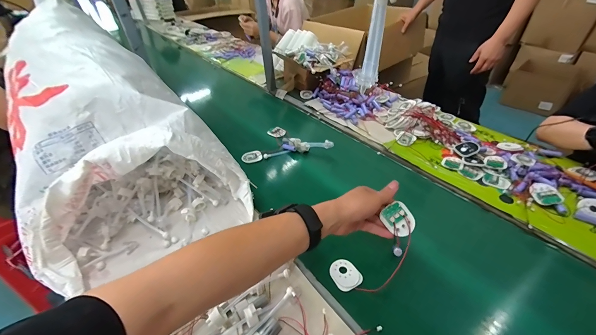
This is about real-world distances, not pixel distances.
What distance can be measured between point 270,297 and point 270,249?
164 mm

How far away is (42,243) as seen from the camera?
446 millimetres

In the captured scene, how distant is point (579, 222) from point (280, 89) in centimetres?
100.7

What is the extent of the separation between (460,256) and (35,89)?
1.004m

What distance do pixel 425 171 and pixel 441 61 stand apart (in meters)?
1.100

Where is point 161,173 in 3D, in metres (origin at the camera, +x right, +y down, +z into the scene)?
(-0.312, 0.013, 0.608)

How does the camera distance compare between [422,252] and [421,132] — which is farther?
[421,132]

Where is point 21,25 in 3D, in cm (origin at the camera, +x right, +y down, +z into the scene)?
(-76.3, -39.1, 73.5)

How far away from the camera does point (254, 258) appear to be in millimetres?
317

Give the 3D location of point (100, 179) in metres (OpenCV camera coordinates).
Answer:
(-0.401, 0.024, 0.540)

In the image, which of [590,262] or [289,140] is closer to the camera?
[590,262]

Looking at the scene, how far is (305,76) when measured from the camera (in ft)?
3.593

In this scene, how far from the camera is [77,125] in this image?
54.6cm

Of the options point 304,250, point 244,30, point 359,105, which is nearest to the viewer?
point 304,250

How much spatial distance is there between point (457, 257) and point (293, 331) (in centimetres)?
40.9

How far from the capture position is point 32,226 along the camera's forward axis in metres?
0.451

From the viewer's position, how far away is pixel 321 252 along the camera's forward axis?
0.577m

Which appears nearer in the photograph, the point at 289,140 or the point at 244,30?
the point at 289,140

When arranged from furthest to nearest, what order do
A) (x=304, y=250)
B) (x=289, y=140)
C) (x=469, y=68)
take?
(x=469, y=68), (x=289, y=140), (x=304, y=250)

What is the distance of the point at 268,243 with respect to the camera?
1.074 feet

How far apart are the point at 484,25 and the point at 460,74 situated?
22.6 centimetres

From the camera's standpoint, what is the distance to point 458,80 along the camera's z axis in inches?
55.02

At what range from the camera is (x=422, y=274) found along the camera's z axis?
601 mm
